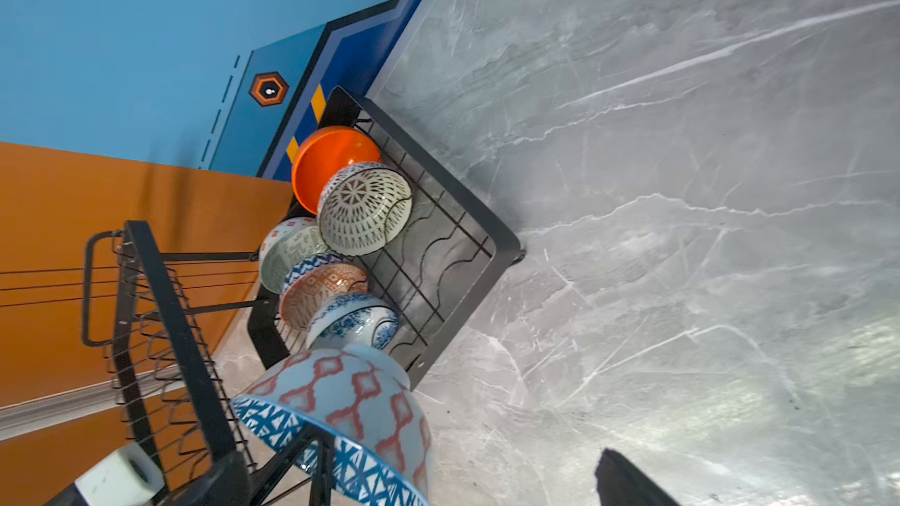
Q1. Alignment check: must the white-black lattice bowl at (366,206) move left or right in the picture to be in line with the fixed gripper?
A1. Right

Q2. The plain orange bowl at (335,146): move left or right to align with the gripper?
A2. Right

